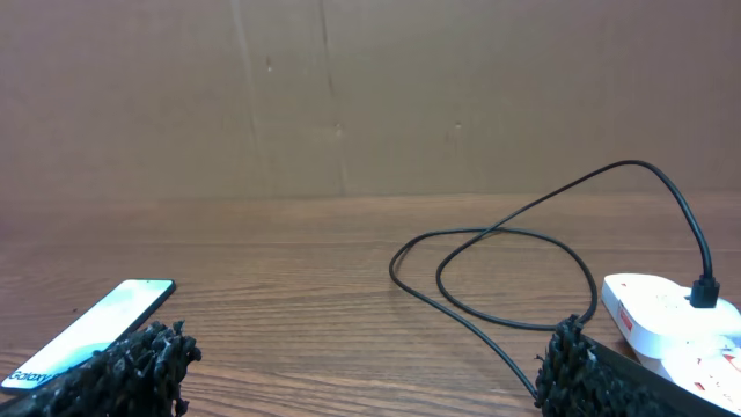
If you packed items into a bag while scanning the picture left to right, would the plug go in after the phone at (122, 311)?
yes
If this photo were turned upside down, would the plug show up to the left or right of the phone?
left
